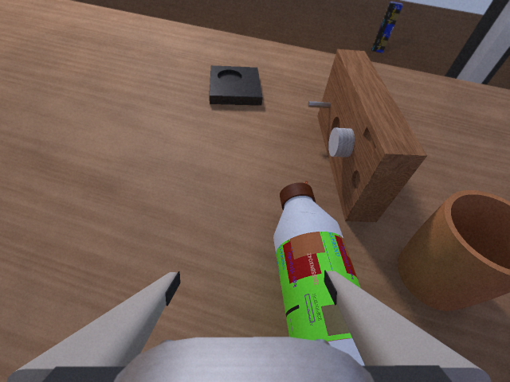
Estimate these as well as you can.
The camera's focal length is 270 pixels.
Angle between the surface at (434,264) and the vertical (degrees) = 2
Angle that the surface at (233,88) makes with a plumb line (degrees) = 90
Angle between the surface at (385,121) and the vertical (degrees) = 90
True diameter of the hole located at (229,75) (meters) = 0.04
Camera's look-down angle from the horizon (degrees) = 50
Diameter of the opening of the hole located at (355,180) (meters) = 0.02
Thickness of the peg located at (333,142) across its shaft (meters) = 0.03
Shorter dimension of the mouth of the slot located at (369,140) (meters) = 0.01
